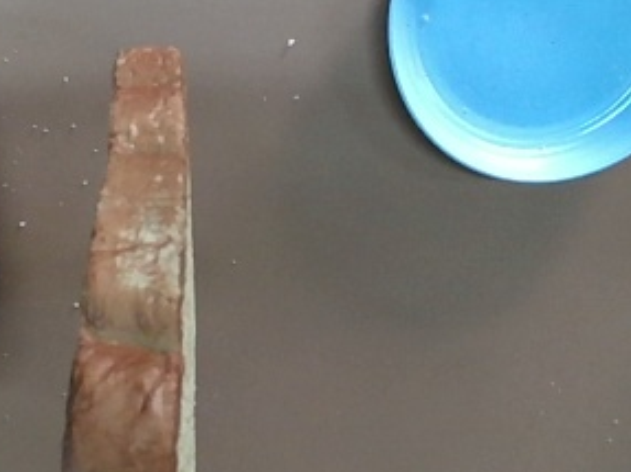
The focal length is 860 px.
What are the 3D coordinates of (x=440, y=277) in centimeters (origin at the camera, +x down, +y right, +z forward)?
(2.7, 8.1, 58.4)

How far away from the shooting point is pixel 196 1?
0.489m

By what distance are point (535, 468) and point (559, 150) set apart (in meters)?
0.246

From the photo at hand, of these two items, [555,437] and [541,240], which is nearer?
[541,240]

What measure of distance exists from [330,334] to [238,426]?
9.3 centimetres

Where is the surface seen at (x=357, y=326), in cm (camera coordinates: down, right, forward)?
(6.0, 2.6, 58.5)

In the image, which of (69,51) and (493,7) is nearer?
(69,51)

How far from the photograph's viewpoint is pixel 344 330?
0.584 m

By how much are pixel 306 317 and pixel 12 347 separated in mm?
196

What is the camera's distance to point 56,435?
0.571m

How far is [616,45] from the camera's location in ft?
1.775

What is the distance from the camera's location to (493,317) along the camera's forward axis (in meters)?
0.602

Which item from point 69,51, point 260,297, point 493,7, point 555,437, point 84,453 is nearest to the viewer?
point 84,453

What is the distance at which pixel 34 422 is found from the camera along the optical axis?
22.21 inches

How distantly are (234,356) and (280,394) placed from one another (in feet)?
0.144

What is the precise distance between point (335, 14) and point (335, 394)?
0.258 metres

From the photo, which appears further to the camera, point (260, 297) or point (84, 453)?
point (260, 297)

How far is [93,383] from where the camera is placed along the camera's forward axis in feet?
0.403

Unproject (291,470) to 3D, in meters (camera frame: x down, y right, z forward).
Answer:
(0.168, -0.019, 0.616)

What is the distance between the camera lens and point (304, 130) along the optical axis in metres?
0.529

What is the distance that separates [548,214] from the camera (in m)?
0.582

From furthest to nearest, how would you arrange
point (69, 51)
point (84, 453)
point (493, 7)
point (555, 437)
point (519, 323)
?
1. point (555, 437)
2. point (519, 323)
3. point (493, 7)
4. point (69, 51)
5. point (84, 453)

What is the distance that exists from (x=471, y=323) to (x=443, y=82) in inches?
6.74
